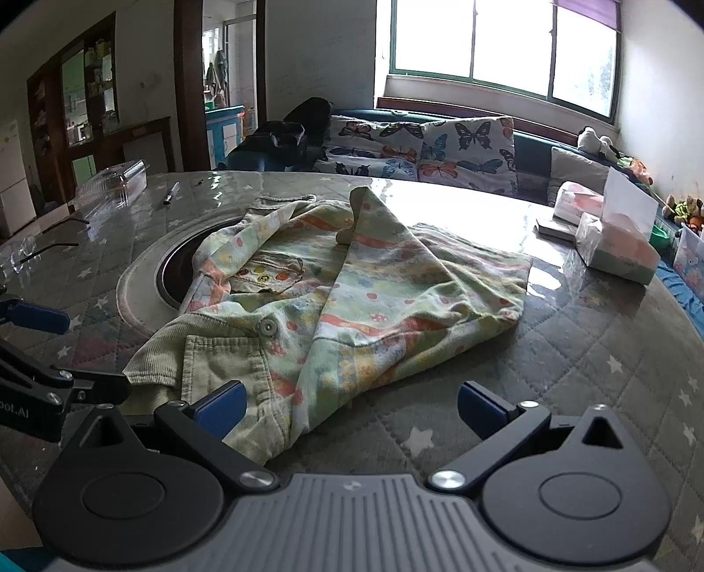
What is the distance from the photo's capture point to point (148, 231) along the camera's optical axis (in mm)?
420

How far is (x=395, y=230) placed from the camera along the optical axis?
1.150ft

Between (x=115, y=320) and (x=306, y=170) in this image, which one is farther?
(x=306, y=170)

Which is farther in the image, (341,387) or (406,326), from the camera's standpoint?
(406,326)

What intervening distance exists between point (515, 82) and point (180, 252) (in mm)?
2884

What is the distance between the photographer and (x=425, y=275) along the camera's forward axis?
0.302 metres

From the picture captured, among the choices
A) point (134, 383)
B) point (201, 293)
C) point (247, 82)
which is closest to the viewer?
point (134, 383)

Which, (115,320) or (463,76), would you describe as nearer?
(115,320)

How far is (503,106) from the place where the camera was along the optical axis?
2059 mm

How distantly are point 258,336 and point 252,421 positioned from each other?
71 millimetres

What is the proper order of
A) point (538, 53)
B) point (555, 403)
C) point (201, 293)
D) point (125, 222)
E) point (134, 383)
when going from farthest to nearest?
point (538, 53) > point (125, 222) > point (201, 293) > point (555, 403) > point (134, 383)

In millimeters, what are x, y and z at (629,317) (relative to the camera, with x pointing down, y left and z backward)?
(14, -323, -278)

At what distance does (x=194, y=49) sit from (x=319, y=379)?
2976 millimetres

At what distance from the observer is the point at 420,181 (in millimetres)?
1689

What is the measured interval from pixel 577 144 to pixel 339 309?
8.327 feet

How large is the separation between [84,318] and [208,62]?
4.108 m

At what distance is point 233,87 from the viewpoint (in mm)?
3442

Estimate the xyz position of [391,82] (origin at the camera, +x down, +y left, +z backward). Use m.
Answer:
(-1.798, -0.323, -2.189)

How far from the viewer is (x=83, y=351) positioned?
0.222m

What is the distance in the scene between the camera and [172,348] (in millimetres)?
198

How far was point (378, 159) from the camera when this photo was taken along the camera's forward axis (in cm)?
174.0

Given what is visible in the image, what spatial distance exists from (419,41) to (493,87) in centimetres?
72.7

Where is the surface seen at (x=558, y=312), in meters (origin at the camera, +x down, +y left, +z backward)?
(0.007, -0.209, -0.283)
